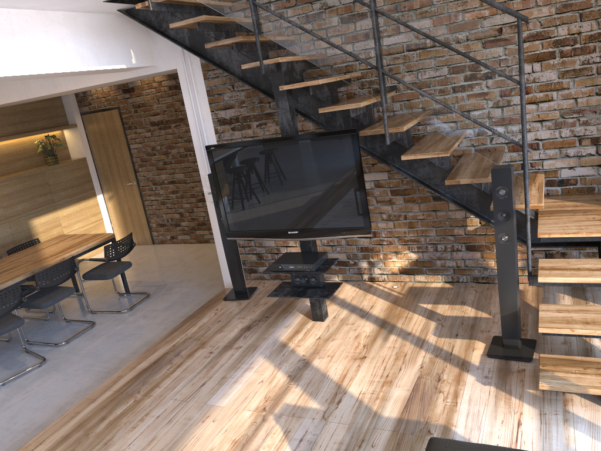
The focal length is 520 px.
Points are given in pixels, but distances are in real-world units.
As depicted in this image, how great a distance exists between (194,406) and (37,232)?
4982 millimetres

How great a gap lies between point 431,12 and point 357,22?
0.45m

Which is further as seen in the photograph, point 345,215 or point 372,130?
point 345,215

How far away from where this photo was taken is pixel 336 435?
9.33 feet

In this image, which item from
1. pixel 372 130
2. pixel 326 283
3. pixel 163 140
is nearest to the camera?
pixel 372 130

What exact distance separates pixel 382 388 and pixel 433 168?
1.60 metres

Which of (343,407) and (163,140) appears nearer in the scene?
(343,407)

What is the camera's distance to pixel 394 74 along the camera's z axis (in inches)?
125

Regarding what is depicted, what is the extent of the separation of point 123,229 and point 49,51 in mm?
4665

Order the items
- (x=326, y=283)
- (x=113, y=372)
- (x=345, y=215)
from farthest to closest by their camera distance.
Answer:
1. (x=113, y=372)
2. (x=326, y=283)
3. (x=345, y=215)

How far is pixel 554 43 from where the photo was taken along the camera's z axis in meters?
3.62

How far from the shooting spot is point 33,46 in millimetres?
3794

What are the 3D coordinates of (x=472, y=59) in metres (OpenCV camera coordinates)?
(0.98, -0.99, 2.95)

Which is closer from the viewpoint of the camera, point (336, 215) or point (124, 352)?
point (336, 215)

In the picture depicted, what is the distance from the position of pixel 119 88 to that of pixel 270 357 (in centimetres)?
528

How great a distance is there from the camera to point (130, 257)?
25.1 ft

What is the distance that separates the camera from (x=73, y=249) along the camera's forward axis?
5548mm

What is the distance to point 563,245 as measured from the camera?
3.52 meters

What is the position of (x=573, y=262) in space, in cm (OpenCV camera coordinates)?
(165, 18, 315)

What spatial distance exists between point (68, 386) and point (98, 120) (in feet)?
15.5

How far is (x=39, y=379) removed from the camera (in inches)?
176

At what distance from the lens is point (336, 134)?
3451 mm

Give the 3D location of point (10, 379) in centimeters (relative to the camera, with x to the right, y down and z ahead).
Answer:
(-251, 126, 450)
